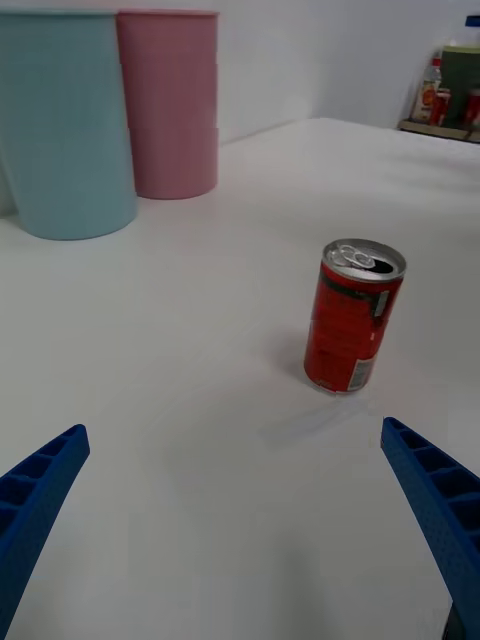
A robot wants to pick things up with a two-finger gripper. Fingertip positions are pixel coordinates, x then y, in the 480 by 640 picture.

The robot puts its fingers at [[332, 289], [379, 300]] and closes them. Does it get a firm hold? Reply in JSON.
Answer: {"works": false, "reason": "too_narrow"}

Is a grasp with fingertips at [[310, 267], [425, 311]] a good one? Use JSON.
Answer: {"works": true}

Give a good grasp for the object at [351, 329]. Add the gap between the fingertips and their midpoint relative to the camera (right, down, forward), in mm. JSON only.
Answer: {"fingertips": [[301, 285], [411, 306]], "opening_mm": 74, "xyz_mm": [79, -18, 266]}

